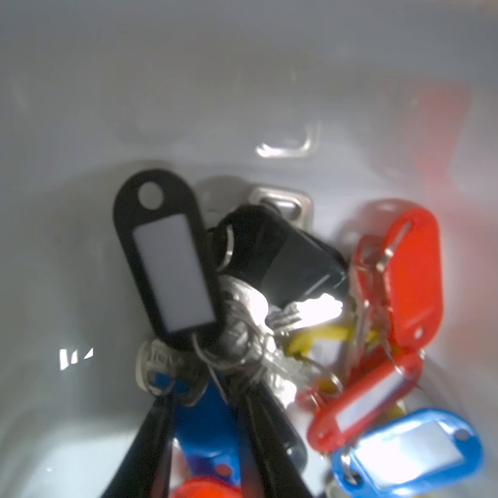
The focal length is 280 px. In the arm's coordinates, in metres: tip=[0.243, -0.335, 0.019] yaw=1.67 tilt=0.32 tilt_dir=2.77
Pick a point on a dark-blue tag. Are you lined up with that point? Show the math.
Dark-blue tag: pixel (203, 430)
Where the gripper would land: (214, 406)
Gap right in the image: about -0.004 m
Gap up in the image: about 0.000 m
Image right, in the arm's axes = (cos(yaw), sin(yaw)) = (cos(1.67), sin(1.67)) = (-0.099, 0.995)
Image up, in the arm's axes = (-sin(yaw), cos(yaw)) = (-0.995, -0.099)
Move = gap right * image right + gap up * image up = -0.004 * (-0.099, 0.995) + 0.000 * (-0.995, -0.099) = (0.000, -0.004) m
Target = tip + move = (0.243, -0.335) + (0.000, -0.004) = (0.243, -0.339) m
Length of the move = sqrt(0.000^2 + (-0.004)^2) = 0.004 m
Lined up (within 0.02 m)? 0.004 < 0.02, so yes
